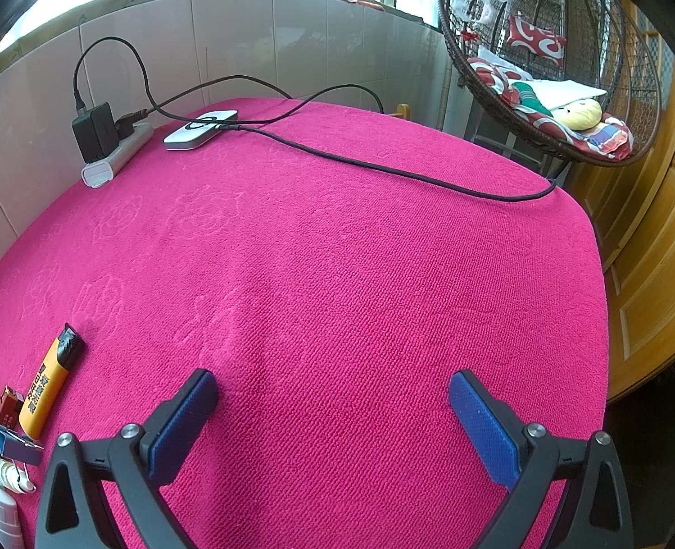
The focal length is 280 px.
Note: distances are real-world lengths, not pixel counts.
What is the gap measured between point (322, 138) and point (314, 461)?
0.256 metres

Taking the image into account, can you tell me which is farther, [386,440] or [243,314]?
[243,314]

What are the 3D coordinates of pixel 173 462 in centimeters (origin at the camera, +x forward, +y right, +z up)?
(5.8, -5.0, -5.6)

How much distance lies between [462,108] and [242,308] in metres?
1.763

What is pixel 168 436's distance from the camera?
60 millimetres

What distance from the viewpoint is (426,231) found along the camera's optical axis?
0.525 ft

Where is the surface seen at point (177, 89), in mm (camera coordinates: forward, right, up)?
(317, -254, 304)

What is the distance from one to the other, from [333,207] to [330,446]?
0.447 feet

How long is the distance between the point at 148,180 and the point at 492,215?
30.0 cm

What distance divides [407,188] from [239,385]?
0.543ft

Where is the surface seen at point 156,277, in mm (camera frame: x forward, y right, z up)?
(138, -106, -1)

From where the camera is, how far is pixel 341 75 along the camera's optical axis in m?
0.651

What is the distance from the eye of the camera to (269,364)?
10.8 cm

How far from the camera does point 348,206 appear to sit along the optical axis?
17.4 centimetres

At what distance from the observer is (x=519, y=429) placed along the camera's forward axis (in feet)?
0.198

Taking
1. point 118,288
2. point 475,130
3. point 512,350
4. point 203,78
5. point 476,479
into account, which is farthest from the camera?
point 475,130

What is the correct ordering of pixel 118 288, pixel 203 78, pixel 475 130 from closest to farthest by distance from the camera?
1. pixel 118 288
2. pixel 203 78
3. pixel 475 130

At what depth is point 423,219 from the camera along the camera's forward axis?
0.167 metres

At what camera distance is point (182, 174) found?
214 mm

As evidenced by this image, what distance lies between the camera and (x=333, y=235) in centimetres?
15.7

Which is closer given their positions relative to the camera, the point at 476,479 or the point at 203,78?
the point at 476,479

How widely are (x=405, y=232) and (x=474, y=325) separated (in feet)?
0.222
